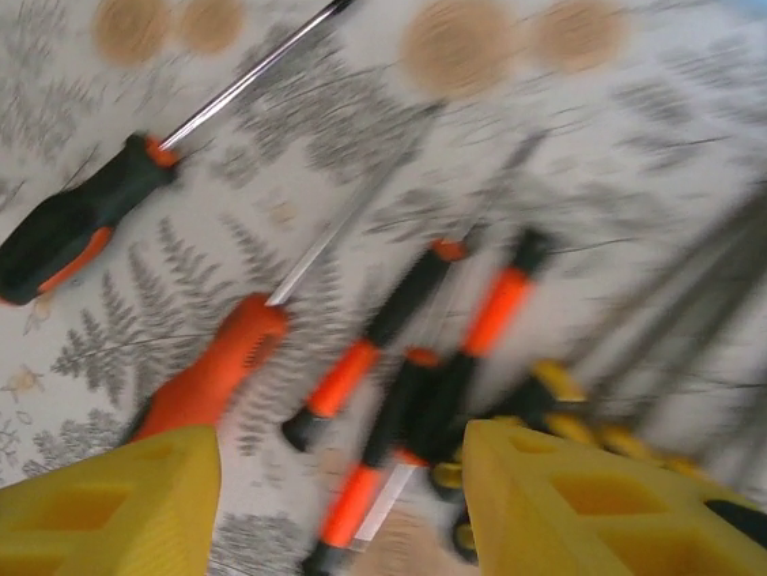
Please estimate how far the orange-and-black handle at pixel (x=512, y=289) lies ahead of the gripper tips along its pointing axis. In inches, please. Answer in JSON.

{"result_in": 3.4}

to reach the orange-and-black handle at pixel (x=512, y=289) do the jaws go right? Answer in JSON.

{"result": true}

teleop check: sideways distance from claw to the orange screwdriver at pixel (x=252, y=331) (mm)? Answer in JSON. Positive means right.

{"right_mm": -32}

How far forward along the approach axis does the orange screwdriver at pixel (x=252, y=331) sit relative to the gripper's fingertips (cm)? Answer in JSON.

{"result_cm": 9.7}

